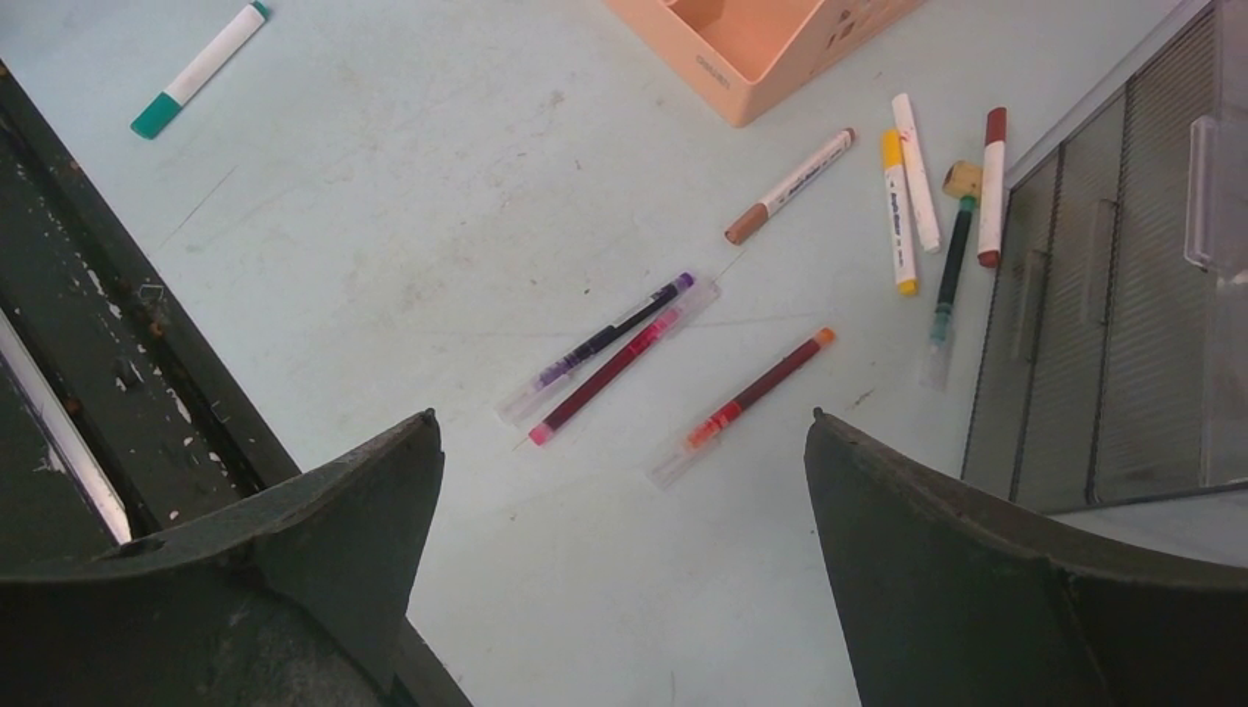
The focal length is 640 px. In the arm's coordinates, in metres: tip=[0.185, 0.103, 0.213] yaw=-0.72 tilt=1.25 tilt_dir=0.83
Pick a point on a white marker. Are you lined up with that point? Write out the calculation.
White marker: at (902, 114)
Where the gripper would land if it went straight down: (602, 519)
Gap right in the image ≈ 0.206 m
Gap up in the image ≈ 0.274 m
Image right, in the arm's axes = (cos(yaw), sin(yaw)) = (cos(-0.72), sin(-0.72)) = (0.752, -0.659)
Image up, in the arm's axes = (-sin(yaw), cos(yaw)) = (0.659, 0.752)
Move = gap right · image right + gap up · image up = 0.206 · (0.752, -0.659) + 0.274 · (0.659, 0.752) = (0.335, 0.070) m
Goal = tip + move = (0.185, 0.103) + (0.335, 0.070) = (0.520, 0.173) m
Distance to move = √(0.335² + 0.070²) = 0.342 m
Lined up (within 0.02 m)? 0.342 ≥ 0.02, so no
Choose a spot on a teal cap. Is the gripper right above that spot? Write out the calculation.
Teal cap: at (162, 109)
Where the gripper would land if it went straight down: (602, 519)
Gap right in the image ≈ -0.287 m
Gap up in the image ≈ 0.252 m
Image right, in the arm's axes = (cos(yaw), sin(yaw)) = (cos(-0.72), sin(-0.72)) = (0.752, -0.659)
Image up, in the arm's axes = (-sin(yaw), cos(yaw)) = (0.659, 0.752)
Move = gap right · image right + gap up · image up = -0.287 · (0.752, -0.659) + 0.252 · (0.659, 0.752) = (-0.050, 0.379) m
Goal = tip + move = (0.185, 0.103) + (-0.050, 0.379) = (0.135, 0.482) m
Distance to move = √((-0.050)² + 0.379²) = 0.382 m
Lined up (within 0.02 m)? 0.382 ≥ 0.02, so no
